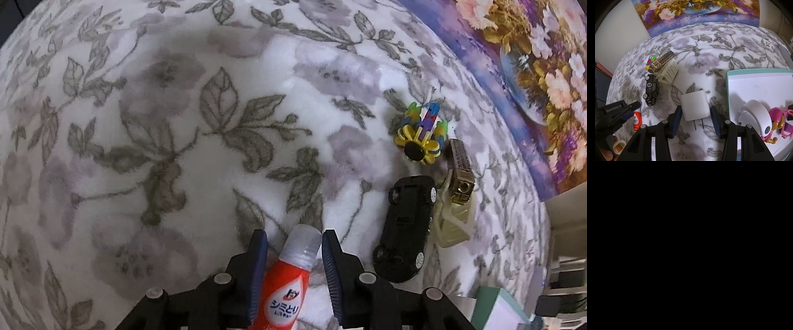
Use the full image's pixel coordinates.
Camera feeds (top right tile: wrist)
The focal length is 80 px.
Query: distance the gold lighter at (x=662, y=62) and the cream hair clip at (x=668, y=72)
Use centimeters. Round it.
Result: Approximately 4 centimetres
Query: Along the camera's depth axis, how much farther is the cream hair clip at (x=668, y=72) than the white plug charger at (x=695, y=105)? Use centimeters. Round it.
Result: Approximately 3 centimetres
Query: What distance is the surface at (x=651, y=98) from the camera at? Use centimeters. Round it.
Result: Approximately 13 centimetres
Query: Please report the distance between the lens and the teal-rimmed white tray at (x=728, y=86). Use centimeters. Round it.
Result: Approximately 10 centimetres
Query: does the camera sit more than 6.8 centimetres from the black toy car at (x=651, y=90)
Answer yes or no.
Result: Yes
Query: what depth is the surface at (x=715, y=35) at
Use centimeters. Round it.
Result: Approximately 19 centimetres
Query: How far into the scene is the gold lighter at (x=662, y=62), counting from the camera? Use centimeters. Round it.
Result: Approximately 15 centimetres
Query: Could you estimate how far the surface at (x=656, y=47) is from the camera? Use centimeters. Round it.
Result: Approximately 24 centimetres
